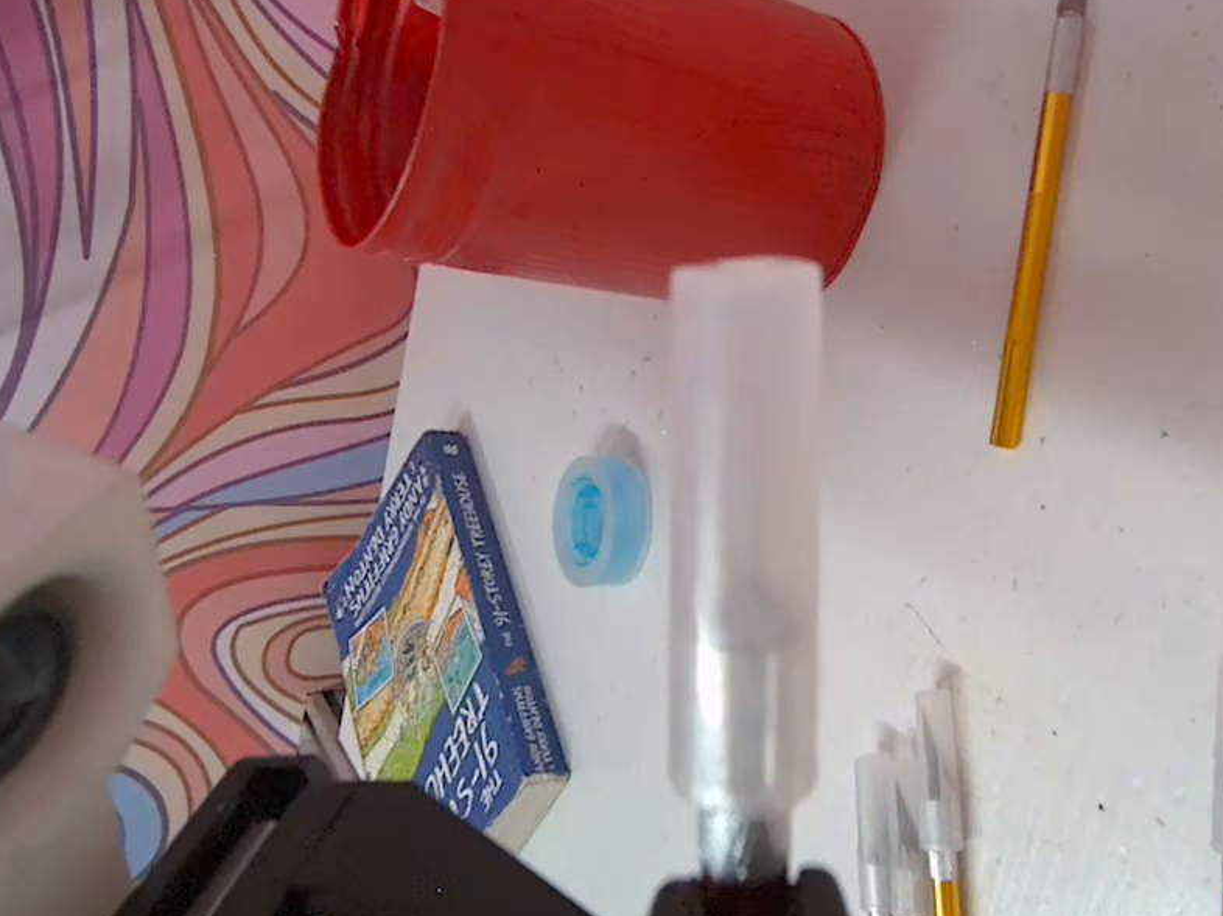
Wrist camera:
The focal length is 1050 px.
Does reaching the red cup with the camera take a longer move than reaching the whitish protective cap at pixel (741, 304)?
yes
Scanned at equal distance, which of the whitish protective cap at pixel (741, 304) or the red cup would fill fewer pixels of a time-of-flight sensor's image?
the whitish protective cap
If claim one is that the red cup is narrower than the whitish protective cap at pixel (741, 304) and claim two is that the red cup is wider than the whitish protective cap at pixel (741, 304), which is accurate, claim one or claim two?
claim two
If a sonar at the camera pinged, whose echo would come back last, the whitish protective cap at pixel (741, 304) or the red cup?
the red cup
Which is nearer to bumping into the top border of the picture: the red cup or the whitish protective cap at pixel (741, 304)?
the red cup
